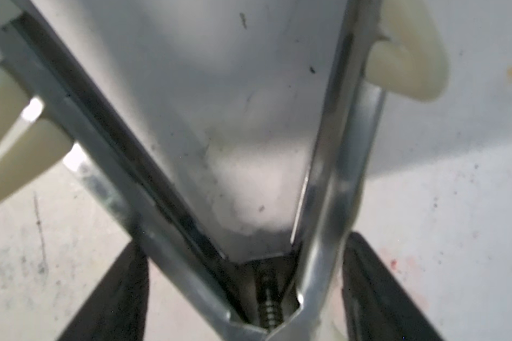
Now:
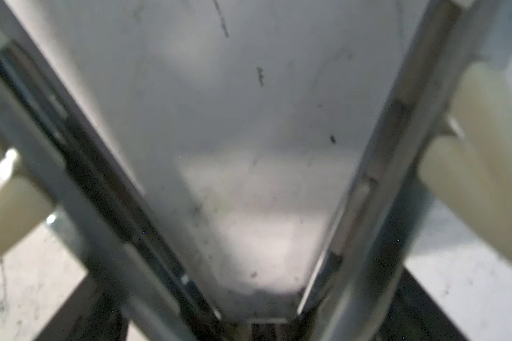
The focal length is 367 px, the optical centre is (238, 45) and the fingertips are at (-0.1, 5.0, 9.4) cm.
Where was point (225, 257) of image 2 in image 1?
[233, 194]
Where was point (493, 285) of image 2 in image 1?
[476, 193]
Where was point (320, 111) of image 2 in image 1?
[298, 45]
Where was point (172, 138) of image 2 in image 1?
[176, 85]
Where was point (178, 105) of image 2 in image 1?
[177, 55]
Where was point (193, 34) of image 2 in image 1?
out of view
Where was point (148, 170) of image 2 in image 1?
[158, 119]
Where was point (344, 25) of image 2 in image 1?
out of view
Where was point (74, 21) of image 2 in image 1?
out of view
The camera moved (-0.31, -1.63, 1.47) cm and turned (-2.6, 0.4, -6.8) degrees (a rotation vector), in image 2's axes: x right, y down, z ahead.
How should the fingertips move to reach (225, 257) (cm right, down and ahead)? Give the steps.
In image 1: (233, 194)
Lens distortion: small
With the camera's turn undone = (233, 194) rotated by (2.6, -0.4, 6.8) degrees = (214, 173)
Parallax in y = 173 − 257 = -84 px
Pixels from centre = 173 − 45 = 128 px
Depth = (focal length × move down − pixels from centre × move ahead) / parallax = (367 × (-1.63) − 128 × 1.47) / (-84) = (-598.21 − 188.16) / (-84) = -786.37 / (-84) = 9.4 cm
Right of the camera ≈ -0.4 cm
Down from the camera ≈ 5.1 cm
Offset = (right, down, depth) − fingertips = (-0.4, 5.1, 9.4) − (-0.1, 5.0, 9.4) = (-0.3, 0.1, 0.0) cm
Would the fingertips close on that exact spot? yes
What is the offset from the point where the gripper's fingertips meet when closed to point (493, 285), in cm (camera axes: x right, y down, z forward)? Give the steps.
In image 1: (476, 193)
Lens distortion: small
With the camera's turn undone = (476, 193) rotated by (2.6, -0.4, 6.8) degrees = (450, 200)
Parallax in y = 200 − 285 = -85 px
Pixels from centre = 200 − 45 = 155 px
Depth = (focal length × move down − pixels from centre × move ahead) / parallax = (367 × (-1.63) − 155 × 1.47) / (-85) = (-598.21 − 227.85) / (-85) = -826.06 / (-85) = 9.7 cm
Right of the camera ≈ 6.8 cm
Down from the camera ≈ 6.0 cm
Offset = (right, down, depth) − fingertips = (6.8, 6.0, 9.7) − (-0.1, 5.0, 9.4) = (6.9, 1.0, 0.3) cm
Would the fingertips close on that exact spot? no
